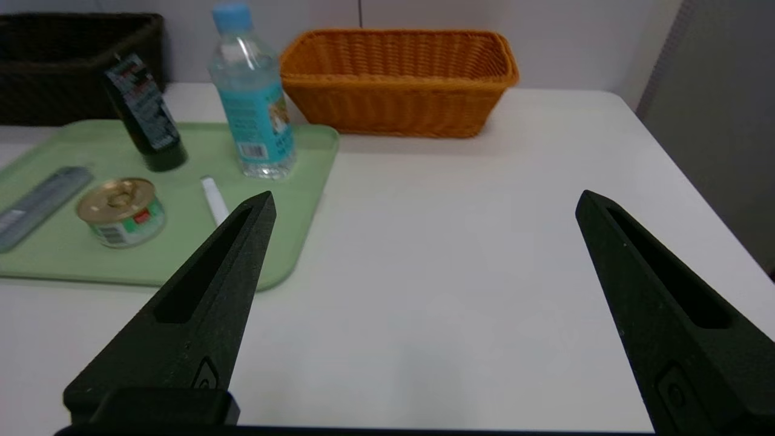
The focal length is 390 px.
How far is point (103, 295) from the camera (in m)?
0.322
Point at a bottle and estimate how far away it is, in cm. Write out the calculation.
Location: (243, 64)
Edge pixels: (220, 97), (280, 85)
Size in pixels = √((280 - 220)² + (97 - 85)²) = 61 px
Physical size ≈ 5.8 cm
Distance from the camera = focal length × physical size / size in pixels = 390 × 5.8 / 61 = 37.1 cm
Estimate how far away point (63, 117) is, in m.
0.539
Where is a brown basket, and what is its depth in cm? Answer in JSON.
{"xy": [375, 82], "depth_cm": 42.8}
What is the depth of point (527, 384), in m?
0.261
